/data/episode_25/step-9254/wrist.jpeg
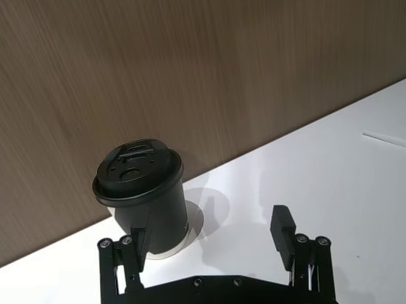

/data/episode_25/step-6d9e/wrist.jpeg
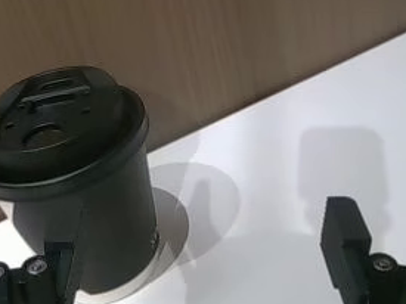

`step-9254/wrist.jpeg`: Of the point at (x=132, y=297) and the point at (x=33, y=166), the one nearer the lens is the point at (x=132, y=297).
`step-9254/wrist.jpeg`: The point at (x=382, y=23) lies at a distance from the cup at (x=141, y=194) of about 0.499 m.
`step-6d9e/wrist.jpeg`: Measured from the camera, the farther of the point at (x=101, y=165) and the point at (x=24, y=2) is the point at (x=24, y=2).
